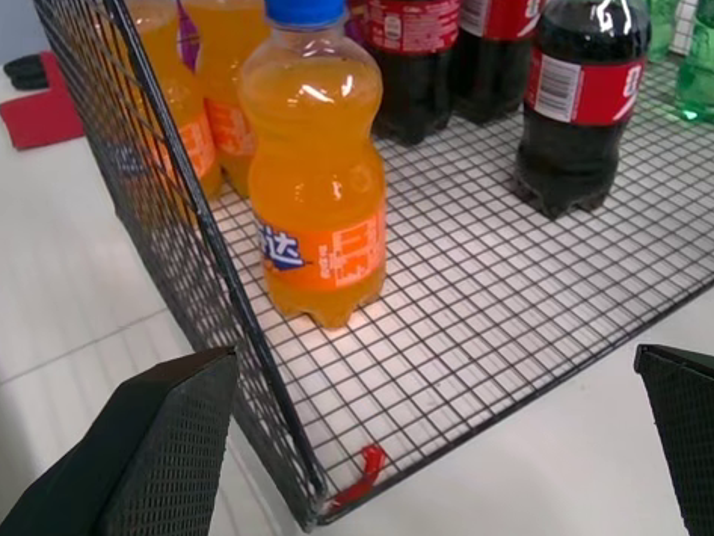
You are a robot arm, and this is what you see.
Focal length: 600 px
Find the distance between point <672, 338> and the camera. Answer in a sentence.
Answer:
Along the camera's viewing axis, point <672, 338> is 28.3 cm out.
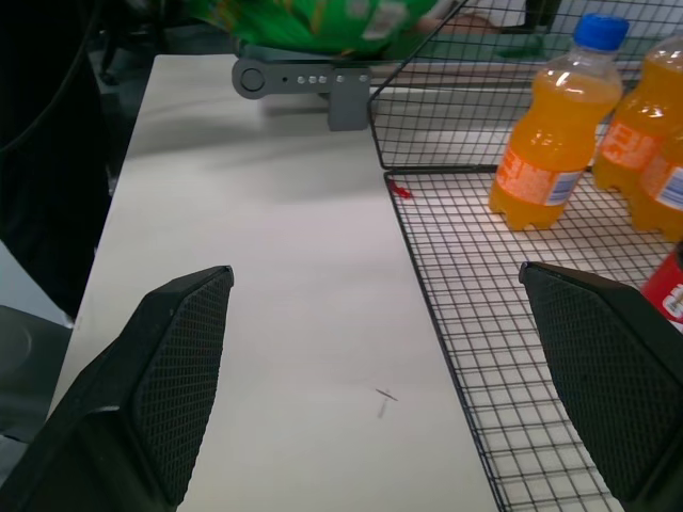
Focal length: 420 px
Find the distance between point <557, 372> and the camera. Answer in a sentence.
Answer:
Along the camera's viewing axis, point <557, 372> is 8.7 cm out.
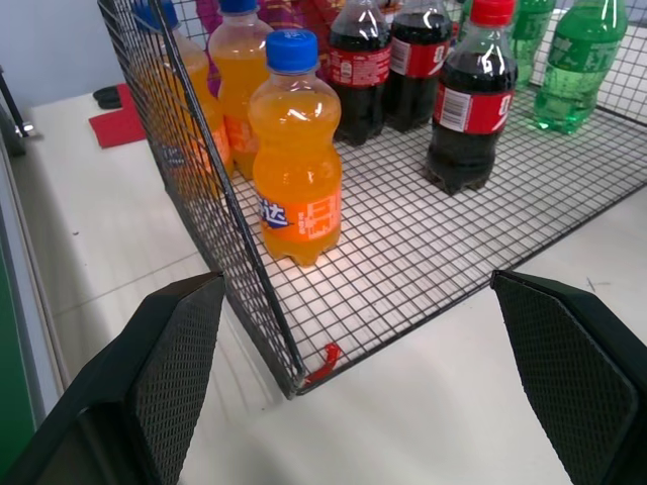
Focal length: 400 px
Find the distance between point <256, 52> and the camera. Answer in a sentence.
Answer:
Along the camera's viewing axis, point <256, 52> is 29.7 cm out.
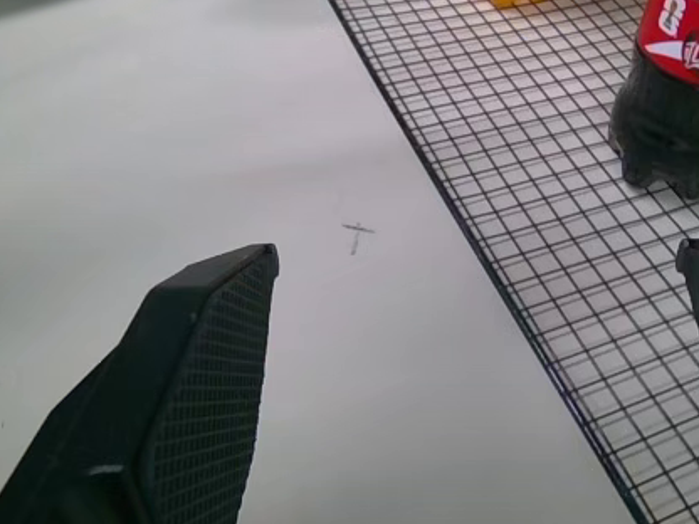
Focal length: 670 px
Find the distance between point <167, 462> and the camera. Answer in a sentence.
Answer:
Along the camera's viewing axis, point <167, 462> is 6.6 cm out.
